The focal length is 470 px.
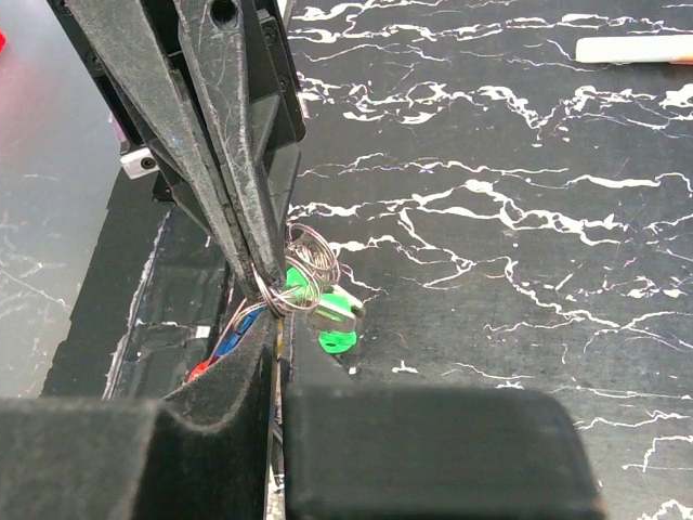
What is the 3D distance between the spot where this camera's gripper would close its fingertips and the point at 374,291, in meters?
0.200

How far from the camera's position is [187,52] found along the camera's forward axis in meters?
0.132

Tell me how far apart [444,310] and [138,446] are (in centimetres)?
30.7

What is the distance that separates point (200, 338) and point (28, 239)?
0.652 feet

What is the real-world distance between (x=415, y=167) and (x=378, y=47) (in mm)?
158

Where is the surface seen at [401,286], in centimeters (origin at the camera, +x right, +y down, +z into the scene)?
(3.9, 1.9, 34.4)

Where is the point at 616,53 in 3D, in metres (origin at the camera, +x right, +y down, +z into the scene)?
(0.232, -0.178, 0.426)

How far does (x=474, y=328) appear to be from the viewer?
0.325 metres

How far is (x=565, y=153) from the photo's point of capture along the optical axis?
0.390m

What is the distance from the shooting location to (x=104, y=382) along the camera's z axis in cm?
32.2

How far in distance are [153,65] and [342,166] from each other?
278mm

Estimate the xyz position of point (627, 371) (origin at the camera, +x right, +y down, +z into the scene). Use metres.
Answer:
(0.174, 0.069, 0.305)

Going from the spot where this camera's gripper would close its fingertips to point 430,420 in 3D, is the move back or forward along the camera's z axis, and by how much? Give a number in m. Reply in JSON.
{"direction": "back", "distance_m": 0.115}

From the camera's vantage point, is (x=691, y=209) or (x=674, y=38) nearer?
(x=691, y=209)

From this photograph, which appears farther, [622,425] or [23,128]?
[23,128]

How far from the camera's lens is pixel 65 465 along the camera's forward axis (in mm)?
29

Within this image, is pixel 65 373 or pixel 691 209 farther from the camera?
pixel 691 209

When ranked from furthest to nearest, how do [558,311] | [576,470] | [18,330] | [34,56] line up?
[34,56]
[18,330]
[558,311]
[576,470]

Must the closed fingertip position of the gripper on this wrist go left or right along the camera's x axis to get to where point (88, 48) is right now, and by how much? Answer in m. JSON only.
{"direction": "left", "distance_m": 0.067}

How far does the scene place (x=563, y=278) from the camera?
338 millimetres

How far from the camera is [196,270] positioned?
0.366 metres

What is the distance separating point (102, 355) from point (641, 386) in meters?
0.362

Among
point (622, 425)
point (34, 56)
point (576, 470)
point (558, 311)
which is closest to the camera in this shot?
point (576, 470)

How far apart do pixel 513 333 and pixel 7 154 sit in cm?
50.0

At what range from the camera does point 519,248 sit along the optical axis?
35.2 cm

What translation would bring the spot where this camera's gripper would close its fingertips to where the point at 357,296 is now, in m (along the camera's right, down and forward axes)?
(0.029, 0.007, 0.195)

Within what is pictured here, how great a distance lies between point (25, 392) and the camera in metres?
0.323
